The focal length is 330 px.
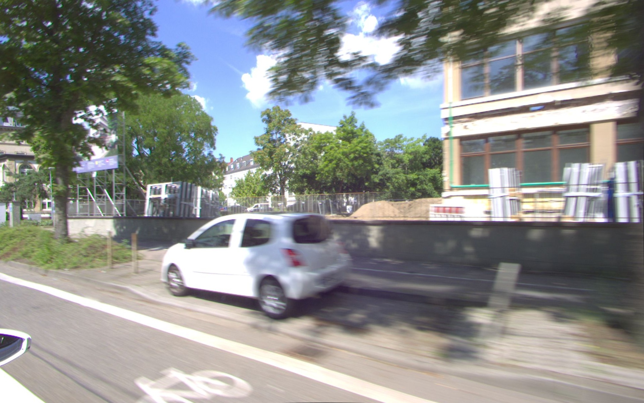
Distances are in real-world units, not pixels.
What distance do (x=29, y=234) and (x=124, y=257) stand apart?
4807mm

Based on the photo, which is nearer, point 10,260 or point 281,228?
point 281,228

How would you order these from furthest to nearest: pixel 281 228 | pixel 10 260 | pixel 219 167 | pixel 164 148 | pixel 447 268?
pixel 219 167 > pixel 164 148 > pixel 10 260 > pixel 447 268 > pixel 281 228

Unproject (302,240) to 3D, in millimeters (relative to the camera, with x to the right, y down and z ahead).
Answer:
(-299, 474, 4876)

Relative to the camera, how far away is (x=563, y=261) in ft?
21.9

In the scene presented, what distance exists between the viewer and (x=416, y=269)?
7.44 m

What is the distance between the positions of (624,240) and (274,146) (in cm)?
4014

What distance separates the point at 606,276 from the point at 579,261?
18.5 inches

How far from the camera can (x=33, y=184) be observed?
3655 centimetres

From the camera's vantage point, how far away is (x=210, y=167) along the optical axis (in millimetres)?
39905

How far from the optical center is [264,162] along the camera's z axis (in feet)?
155

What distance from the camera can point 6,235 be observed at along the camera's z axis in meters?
11.3

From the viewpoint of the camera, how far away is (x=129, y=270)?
7910 mm

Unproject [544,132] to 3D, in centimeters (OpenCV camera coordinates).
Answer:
(994, -323, 1473)

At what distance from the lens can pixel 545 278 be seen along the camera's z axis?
6305mm

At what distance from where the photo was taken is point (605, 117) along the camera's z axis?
43.5 feet

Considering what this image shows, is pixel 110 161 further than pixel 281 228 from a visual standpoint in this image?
Yes

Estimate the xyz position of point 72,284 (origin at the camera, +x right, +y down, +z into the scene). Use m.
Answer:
(-5.34, 1.58, 7.04)

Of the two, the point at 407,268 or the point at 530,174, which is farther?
the point at 530,174

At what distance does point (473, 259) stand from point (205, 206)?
49.0ft

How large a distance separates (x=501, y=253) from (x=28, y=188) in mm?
47102

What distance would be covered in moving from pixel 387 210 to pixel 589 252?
1148 inches

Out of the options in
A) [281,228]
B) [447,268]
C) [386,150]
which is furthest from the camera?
[386,150]
